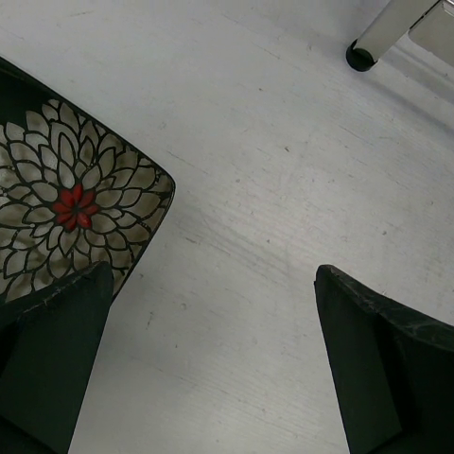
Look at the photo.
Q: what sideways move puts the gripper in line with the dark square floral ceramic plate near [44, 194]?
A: 11.0 cm left
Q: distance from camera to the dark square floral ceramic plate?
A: Around 23.4 cm
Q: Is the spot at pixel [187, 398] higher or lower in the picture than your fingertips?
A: Lower
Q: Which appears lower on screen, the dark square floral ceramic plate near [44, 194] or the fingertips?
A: The fingertips
